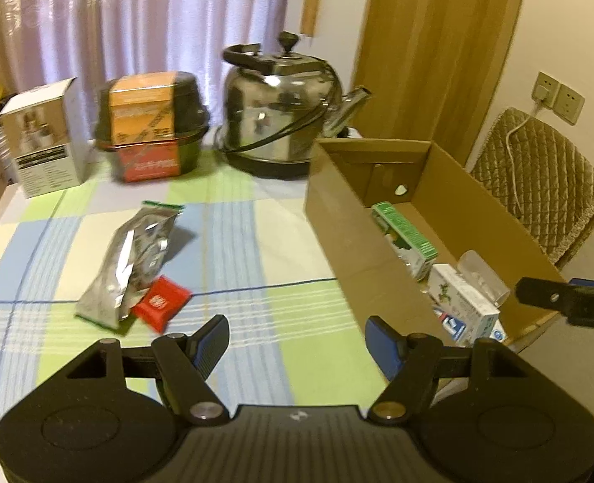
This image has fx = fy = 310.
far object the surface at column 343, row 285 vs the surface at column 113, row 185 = the surface at column 113, row 185
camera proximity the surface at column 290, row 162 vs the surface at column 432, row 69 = the surface at column 290, row 162
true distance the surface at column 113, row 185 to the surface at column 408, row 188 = 531 mm
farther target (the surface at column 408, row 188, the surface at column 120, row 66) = the surface at column 120, row 66
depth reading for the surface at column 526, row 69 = 618 mm
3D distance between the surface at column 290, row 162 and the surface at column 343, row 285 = 247 mm
